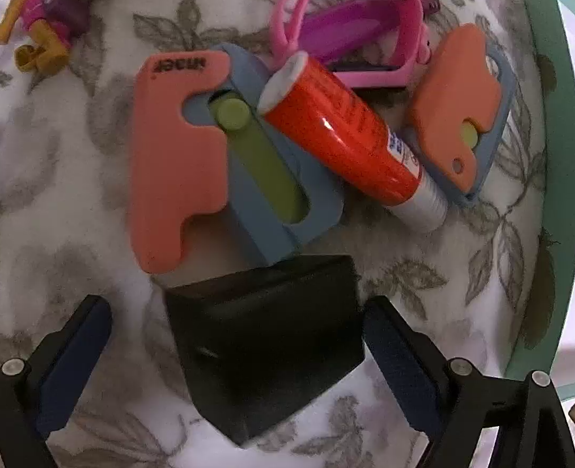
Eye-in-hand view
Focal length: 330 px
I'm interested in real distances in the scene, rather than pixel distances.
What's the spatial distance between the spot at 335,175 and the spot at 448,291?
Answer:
About 7.3cm
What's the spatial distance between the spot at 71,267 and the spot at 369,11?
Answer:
About 15.6cm
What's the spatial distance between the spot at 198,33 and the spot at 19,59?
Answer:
About 8.3cm
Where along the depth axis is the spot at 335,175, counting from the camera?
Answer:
About 9.9cm
